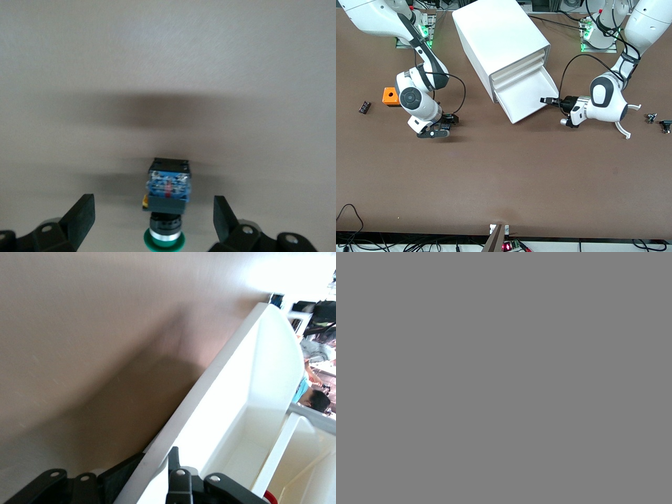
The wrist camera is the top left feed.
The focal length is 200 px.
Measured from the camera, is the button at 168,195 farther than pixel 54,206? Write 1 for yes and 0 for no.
0
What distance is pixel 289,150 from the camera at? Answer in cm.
18.1
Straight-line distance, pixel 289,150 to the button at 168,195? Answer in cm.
11.6
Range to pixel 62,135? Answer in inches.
7.3
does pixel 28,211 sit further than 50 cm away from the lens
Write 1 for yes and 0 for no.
0
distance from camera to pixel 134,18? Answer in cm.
16.2
